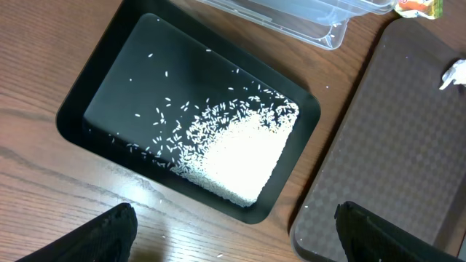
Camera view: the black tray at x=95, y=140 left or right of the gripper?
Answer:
left
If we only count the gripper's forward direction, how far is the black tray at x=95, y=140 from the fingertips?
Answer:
around 18.4cm
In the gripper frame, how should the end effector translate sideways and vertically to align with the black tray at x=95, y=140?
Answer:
17.3cm left; 6.6cm down
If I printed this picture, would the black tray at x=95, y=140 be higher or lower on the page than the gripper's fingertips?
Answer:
higher
